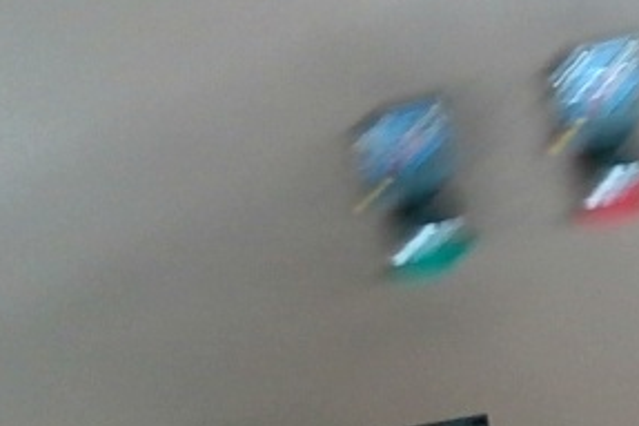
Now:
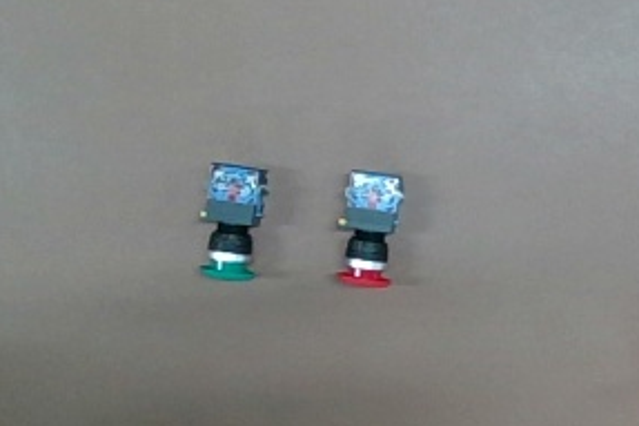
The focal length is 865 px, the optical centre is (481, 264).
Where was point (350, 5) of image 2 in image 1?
out of view
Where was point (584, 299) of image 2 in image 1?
out of view
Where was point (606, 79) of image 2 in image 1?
out of view
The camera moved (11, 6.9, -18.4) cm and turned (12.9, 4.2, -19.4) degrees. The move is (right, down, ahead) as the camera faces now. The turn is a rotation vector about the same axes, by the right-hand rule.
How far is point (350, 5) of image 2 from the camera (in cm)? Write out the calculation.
Same point in image 1: out of view, so can't triangulate
Depth by eye ≈ 59.2 cm
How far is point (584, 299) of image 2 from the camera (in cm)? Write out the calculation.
Same point in image 1: out of view, so can't triangulate
Depth by eye ≈ 62.1 cm
